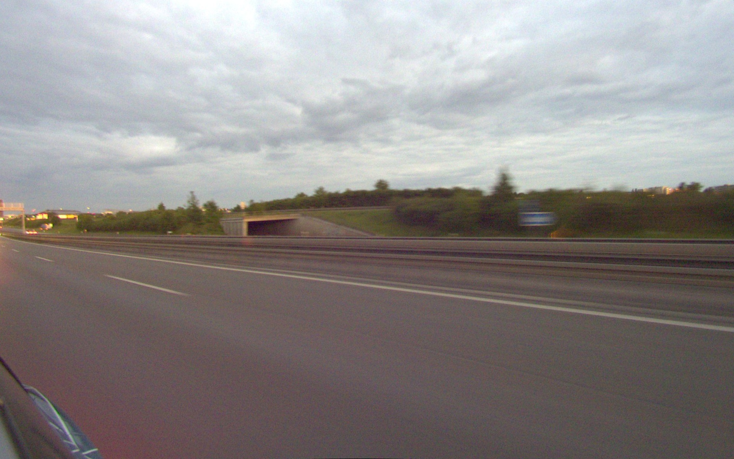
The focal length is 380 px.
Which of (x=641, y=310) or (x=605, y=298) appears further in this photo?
(x=605, y=298)

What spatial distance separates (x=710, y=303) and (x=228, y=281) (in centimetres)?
1163

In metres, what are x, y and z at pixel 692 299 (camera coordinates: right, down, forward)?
(6.59, 1.38, 7.59)

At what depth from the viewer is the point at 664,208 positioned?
3735 cm

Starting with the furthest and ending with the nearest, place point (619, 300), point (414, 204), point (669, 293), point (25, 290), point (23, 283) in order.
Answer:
point (414, 204) → point (23, 283) → point (25, 290) → point (669, 293) → point (619, 300)

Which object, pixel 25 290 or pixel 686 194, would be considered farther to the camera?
pixel 686 194

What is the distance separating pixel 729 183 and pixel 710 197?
6.87 ft

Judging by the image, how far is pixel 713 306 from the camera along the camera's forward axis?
6.78m

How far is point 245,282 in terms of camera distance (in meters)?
11.7

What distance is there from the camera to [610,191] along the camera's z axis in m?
44.9

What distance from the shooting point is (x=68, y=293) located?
979 cm

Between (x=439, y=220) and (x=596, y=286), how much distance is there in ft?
162

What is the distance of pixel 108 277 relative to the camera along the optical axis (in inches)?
526

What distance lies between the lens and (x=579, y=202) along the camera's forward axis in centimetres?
4278

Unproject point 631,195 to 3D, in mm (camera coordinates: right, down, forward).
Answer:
(30518, -3612, 43053)

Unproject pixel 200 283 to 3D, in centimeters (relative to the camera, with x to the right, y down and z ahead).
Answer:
(-488, 163, 1161)

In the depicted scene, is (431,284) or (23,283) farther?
(23,283)

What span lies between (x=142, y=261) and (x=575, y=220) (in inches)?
1650

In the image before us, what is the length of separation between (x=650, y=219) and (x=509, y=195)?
1800cm

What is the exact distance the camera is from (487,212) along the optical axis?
53.5 meters

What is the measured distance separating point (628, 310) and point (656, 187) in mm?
44342

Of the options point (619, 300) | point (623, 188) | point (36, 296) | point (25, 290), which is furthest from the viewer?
point (623, 188)

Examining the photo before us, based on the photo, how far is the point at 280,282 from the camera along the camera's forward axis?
1153 cm
